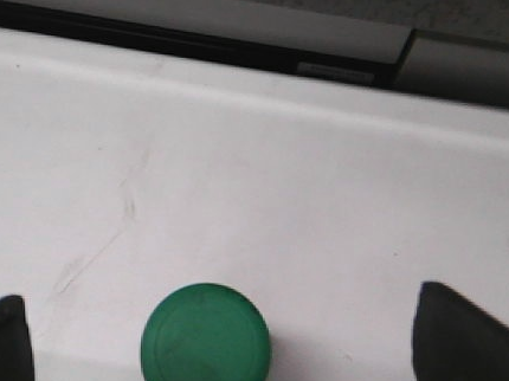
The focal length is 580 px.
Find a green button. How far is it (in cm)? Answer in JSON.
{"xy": [206, 344], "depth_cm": 16.8}
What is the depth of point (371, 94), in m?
0.292
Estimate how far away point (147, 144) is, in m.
0.279
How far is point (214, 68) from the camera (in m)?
0.297
